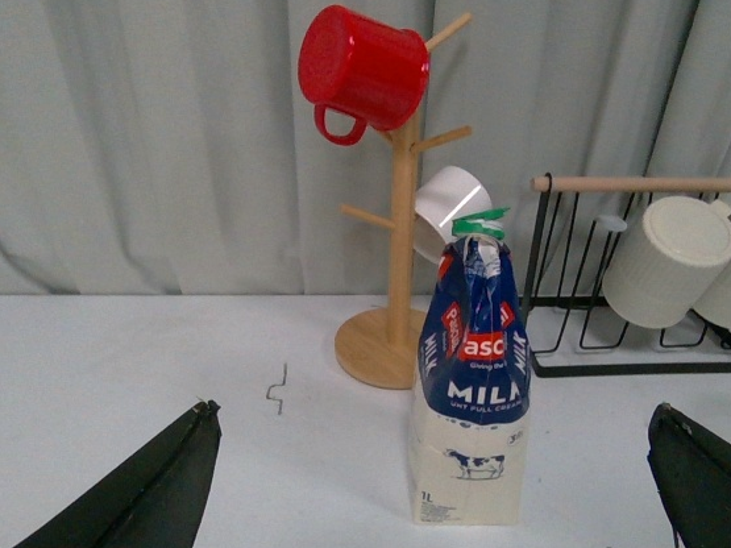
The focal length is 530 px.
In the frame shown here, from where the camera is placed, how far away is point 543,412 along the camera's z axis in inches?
18.09

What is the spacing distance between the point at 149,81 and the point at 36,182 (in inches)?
6.51

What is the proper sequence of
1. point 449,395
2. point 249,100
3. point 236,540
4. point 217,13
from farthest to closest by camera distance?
point 249,100
point 217,13
point 236,540
point 449,395

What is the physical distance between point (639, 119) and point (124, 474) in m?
0.563

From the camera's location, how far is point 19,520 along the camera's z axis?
0.367 meters

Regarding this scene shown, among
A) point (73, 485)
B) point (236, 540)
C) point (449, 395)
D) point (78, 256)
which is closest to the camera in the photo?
point (449, 395)

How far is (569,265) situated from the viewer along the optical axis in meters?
0.582

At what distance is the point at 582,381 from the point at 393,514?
23.9 cm

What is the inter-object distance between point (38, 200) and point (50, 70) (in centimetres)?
14.2

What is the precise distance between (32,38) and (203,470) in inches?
19.45

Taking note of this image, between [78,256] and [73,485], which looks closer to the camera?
[73,485]

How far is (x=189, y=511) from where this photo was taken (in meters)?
0.086

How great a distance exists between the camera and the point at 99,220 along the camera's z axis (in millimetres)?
554

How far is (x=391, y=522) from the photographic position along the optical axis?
0.365 metres

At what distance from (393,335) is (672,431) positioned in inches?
16.93

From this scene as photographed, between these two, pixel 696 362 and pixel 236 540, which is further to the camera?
pixel 696 362

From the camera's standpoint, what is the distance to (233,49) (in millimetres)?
467

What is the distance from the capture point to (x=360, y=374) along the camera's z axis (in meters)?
0.487

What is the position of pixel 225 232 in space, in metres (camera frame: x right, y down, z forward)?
(-0.149, -0.044, 0.568)

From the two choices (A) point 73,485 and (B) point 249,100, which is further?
(B) point 249,100

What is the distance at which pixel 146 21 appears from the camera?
0.445 meters

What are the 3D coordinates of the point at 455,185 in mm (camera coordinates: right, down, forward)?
(82, -81, 482)

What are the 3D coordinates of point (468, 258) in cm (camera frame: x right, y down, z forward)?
(5.5, -0.8, 28.3)
